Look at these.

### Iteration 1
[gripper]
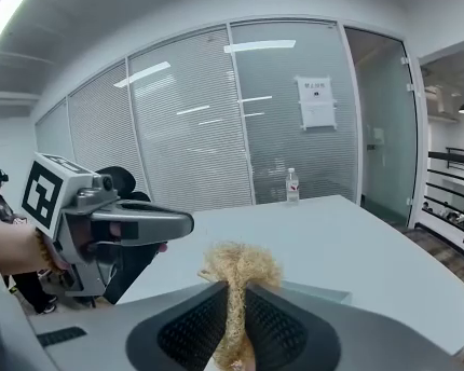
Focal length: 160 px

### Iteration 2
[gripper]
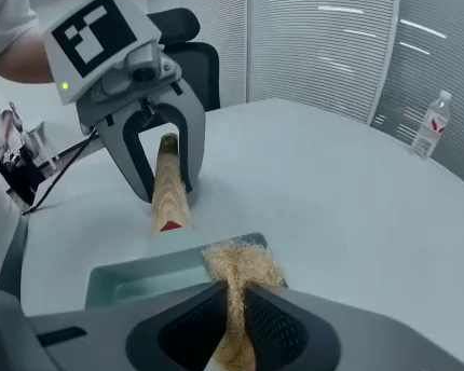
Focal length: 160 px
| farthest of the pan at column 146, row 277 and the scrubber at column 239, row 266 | The pan. |
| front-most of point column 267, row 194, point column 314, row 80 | Point column 267, row 194. |
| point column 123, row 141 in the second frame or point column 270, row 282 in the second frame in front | Point column 270, row 282 in the second frame. |
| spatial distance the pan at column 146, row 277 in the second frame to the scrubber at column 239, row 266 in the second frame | 0.1 meters. |
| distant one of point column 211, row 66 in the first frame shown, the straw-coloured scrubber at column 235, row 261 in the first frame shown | Point column 211, row 66 in the first frame shown. |
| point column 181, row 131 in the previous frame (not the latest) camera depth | 1.4 meters. |
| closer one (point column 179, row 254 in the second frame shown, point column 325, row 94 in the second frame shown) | Point column 179, row 254 in the second frame shown. |
